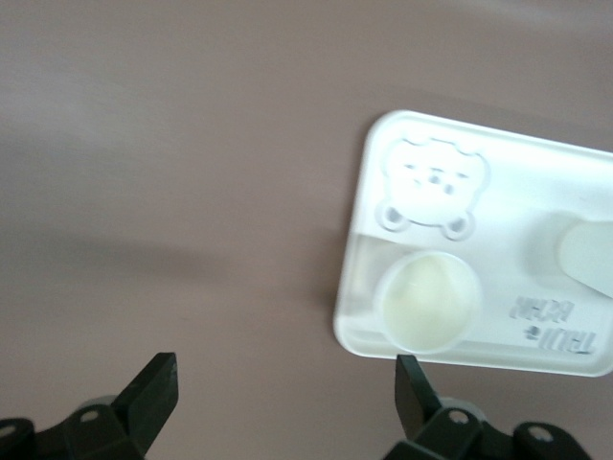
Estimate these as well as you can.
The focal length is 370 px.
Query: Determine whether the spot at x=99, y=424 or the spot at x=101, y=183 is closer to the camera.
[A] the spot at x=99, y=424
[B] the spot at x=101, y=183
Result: A
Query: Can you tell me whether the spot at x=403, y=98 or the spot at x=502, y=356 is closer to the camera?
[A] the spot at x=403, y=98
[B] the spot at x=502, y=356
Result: A
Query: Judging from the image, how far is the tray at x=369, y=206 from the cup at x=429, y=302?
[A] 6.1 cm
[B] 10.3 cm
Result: B
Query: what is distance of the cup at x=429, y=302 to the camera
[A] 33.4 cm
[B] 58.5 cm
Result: A
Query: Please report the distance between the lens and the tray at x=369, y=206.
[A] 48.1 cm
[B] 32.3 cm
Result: B
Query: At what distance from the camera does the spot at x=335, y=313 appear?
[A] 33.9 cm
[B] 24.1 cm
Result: A
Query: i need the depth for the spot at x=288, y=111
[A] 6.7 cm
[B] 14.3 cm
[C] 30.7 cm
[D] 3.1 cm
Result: C
